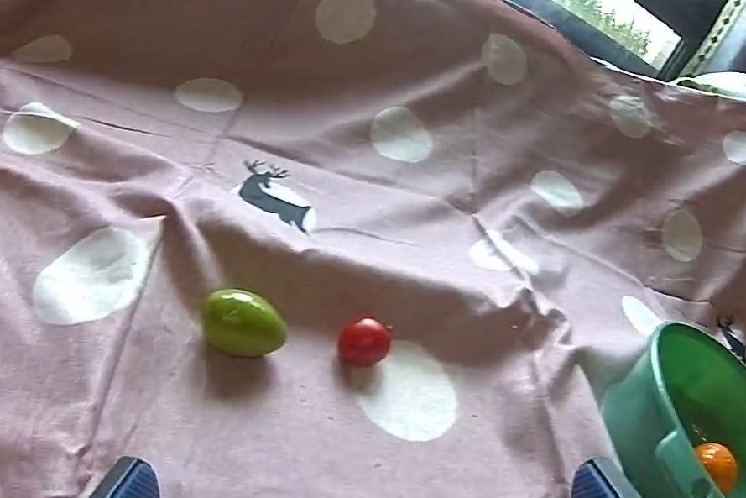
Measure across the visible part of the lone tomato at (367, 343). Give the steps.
Physical size ≈ 3.0 cm
Edges: (336, 343), (390, 343)
Size in the image = 390 − 336 = 54 px
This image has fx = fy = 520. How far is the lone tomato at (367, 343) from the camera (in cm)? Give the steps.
Depth = focal length × physical size / size in the image = 520 × 3.0 / 54 = 28.9 cm
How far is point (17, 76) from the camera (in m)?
0.35
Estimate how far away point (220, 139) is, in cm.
41.0
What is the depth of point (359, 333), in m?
0.29
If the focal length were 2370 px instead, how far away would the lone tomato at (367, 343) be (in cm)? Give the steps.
Depth = focal length × physical size / size in the image = 2370 × 3.0 / 54 = 131.7 cm
